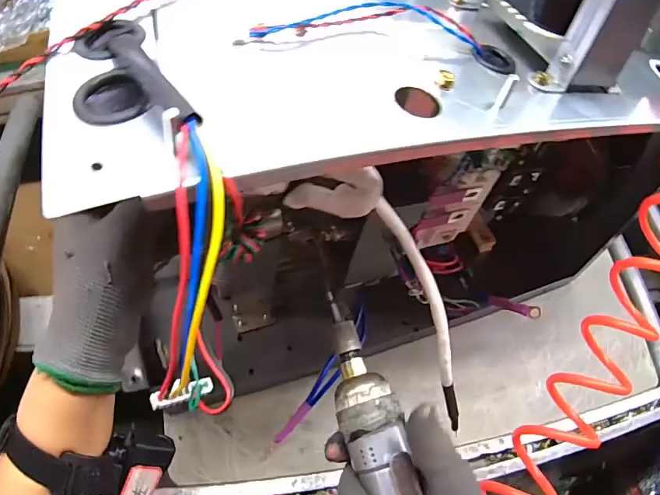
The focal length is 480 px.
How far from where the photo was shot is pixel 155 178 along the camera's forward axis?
173mm

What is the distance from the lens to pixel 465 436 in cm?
43.1

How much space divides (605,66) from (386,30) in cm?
14.0

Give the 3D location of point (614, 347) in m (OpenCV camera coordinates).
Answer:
(0.372, 0.122, 0.533)

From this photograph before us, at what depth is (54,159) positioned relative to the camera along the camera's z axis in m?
0.172

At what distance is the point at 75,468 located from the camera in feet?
0.702

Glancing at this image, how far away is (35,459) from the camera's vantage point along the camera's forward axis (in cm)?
20.7

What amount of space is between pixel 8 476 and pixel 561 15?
1.356 ft

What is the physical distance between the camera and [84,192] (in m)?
0.165

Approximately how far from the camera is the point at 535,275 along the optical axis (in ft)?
1.727

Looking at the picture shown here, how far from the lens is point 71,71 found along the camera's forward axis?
0.204m

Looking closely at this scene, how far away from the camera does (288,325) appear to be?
46.3 centimetres

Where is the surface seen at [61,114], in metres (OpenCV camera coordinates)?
(-0.120, -0.063, 0.187)

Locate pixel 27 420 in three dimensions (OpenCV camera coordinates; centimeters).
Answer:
(-16.3, 9.1, 20.8)
